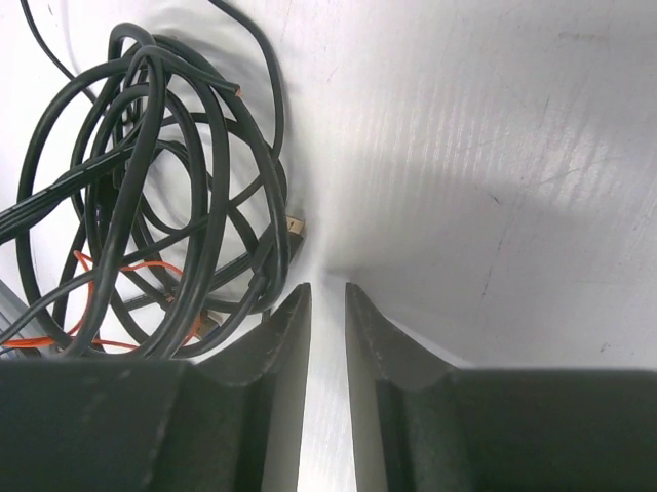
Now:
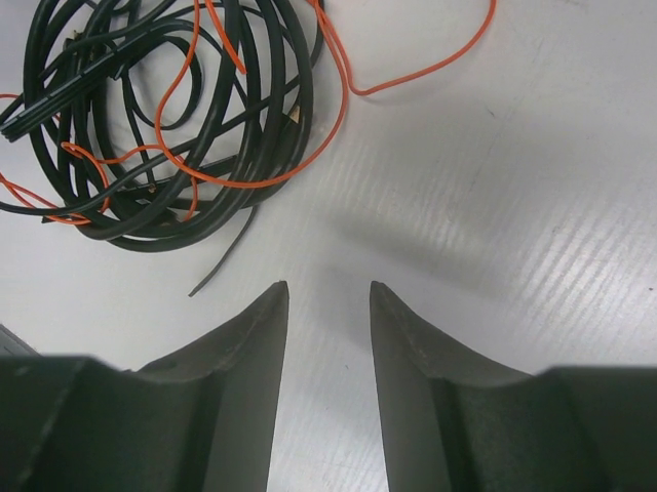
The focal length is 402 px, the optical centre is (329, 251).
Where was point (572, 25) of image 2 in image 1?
[589, 69]
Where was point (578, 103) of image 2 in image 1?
[613, 178]
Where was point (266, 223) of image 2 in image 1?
hidden
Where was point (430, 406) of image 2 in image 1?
on the gripper
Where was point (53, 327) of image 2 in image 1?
hidden
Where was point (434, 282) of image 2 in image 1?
hidden
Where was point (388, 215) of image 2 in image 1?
[395, 319]
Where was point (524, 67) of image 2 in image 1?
[528, 135]
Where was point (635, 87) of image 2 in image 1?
out of view
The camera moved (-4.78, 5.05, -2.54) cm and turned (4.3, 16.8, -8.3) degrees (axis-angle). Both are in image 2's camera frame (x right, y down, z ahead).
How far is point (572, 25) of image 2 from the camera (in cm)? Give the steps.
Same point in image 1: (589, 69)
Lens distortion: small
With the camera's turn undone = (589, 69) rotated by (-4.3, -16.8, 8.3) degrees = (458, 150)
Shift in y = 150 − 25 = 125 px
Pixels from centre = 150 − 251 = -101 px
Depth = (focal length × move down − pixels from centre × move ahead) ÷ shift = (402 × 5.05 − (-101) × (-2.54)) ÷ 125 = (2030.1 − 256.54) ÷ 125 = 1773.56 ÷ 125 = 14.2 cm
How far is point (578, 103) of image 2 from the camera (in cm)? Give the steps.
Same point in image 1: (613, 178)
Lens distortion: small
With the camera's turn undone = (613, 178) rotated by (-4.3, -16.8, 8.3) degrees = (466, 245)
Shift in y = 245 − 103 = 142 px
Pixels from centre = 245 − 251 = -6 px
Depth = (focal length × move down − pixels from centre × move ahead) ÷ shift = (402 × 5.05 − (-6) × (-2.54)) ÷ 142 = (2030.1 − 15.24) ÷ 142 = 2014.86 ÷ 142 = 14.2 cm
